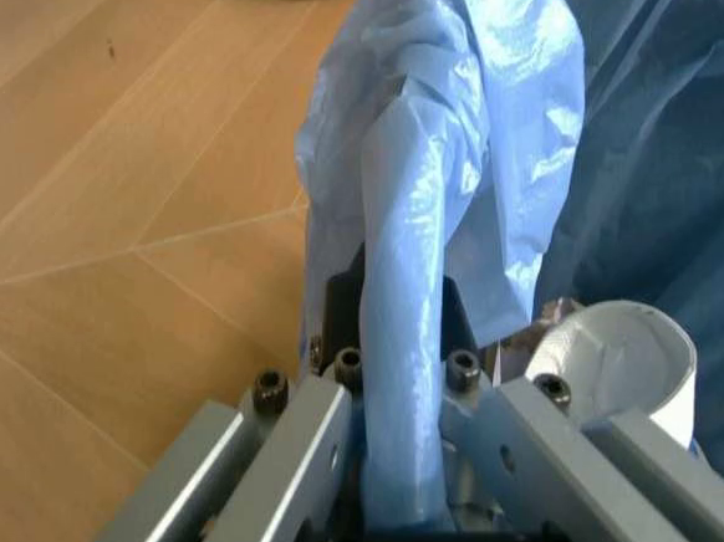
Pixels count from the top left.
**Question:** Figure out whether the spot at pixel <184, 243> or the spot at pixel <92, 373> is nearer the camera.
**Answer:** spot at pixel <92, 373>

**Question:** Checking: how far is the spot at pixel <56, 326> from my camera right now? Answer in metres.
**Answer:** 0.438

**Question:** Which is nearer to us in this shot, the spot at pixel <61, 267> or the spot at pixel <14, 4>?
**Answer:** spot at pixel <61, 267>

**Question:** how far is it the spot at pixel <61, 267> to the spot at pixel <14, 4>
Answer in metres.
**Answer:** 0.389

